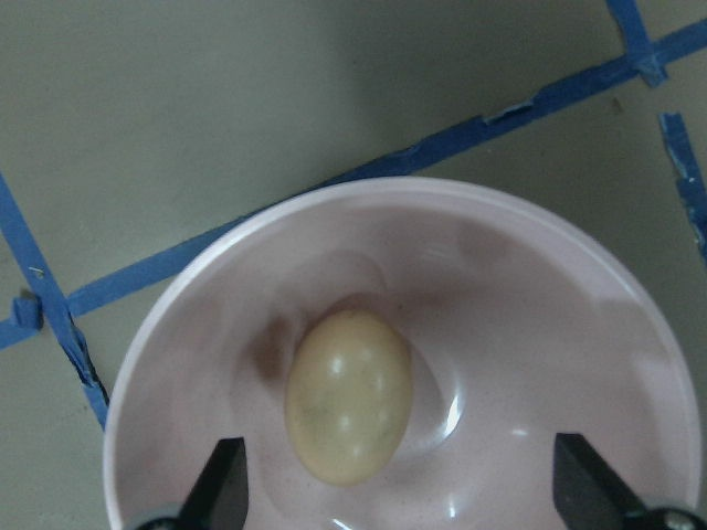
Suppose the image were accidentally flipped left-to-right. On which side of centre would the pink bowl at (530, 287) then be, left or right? Left.
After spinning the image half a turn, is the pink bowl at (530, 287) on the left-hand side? Yes.
